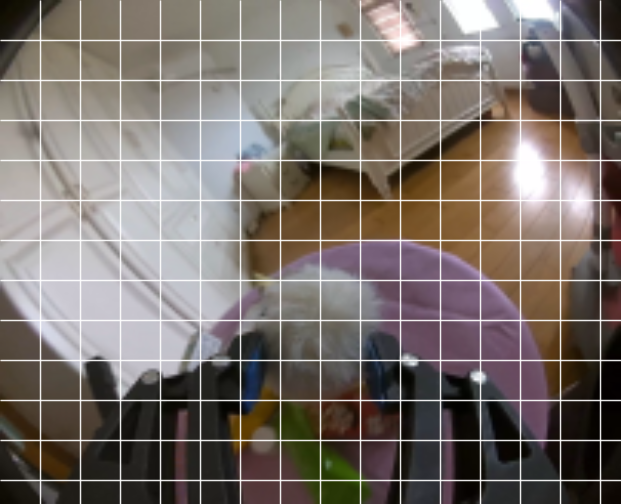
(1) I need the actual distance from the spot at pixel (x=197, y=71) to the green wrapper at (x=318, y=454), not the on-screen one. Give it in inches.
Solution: 138.4
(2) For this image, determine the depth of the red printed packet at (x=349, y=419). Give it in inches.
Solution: 7.1
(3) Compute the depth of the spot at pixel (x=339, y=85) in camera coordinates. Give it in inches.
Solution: 112.8
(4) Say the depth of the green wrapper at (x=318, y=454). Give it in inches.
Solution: 7.1
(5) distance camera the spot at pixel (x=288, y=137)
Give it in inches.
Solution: 118.3
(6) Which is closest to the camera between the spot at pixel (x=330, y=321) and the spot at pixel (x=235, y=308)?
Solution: spot at pixel (x=330, y=321)
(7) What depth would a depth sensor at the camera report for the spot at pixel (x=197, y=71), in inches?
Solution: 82.6
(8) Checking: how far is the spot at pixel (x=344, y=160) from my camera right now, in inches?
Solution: 74.0
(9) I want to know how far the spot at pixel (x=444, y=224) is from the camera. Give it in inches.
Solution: 44.4
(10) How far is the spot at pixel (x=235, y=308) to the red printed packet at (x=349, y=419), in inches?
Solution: 15.0
